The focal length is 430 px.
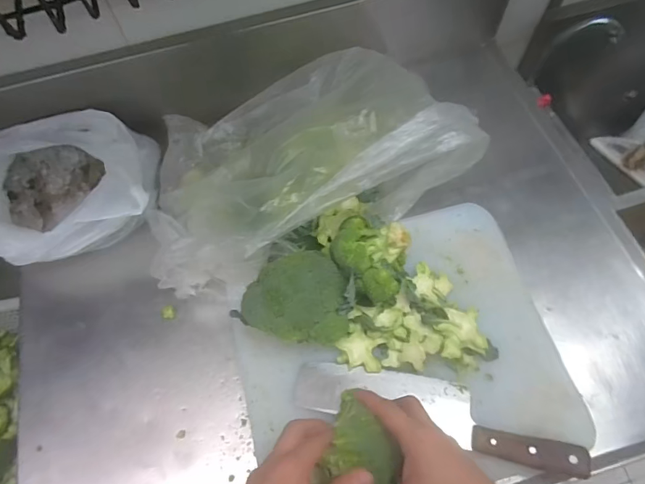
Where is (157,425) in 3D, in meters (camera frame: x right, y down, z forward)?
(-0.218, 0.241, 0.558)

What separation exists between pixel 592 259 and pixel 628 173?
74.3 centimetres

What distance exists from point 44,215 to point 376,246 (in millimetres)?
506

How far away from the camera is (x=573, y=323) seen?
585mm

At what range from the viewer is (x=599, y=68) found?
3.737 ft

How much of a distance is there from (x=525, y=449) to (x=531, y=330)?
0.484 feet

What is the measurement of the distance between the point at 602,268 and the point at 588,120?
2.828ft

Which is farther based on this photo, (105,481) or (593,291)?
(593,291)

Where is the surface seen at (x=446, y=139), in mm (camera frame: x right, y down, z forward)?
(132, -109, 460)

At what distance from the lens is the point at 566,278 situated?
615 millimetres

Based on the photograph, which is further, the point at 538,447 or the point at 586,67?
the point at 586,67

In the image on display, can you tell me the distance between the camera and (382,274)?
512 millimetres

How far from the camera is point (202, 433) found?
1.804ft

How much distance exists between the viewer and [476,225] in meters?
0.625

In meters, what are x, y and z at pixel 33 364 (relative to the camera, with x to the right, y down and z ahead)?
(-0.404, 0.171, 0.589)

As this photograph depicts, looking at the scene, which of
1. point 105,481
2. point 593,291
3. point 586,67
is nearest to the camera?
point 105,481

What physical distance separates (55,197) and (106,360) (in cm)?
26.0

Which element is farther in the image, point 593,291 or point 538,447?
point 593,291

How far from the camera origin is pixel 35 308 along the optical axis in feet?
2.062

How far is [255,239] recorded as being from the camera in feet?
1.597

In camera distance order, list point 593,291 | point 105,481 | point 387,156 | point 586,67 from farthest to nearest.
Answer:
point 586,67 > point 593,291 > point 105,481 > point 387,156

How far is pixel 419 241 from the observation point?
62.6 cm

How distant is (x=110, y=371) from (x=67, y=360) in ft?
0.214
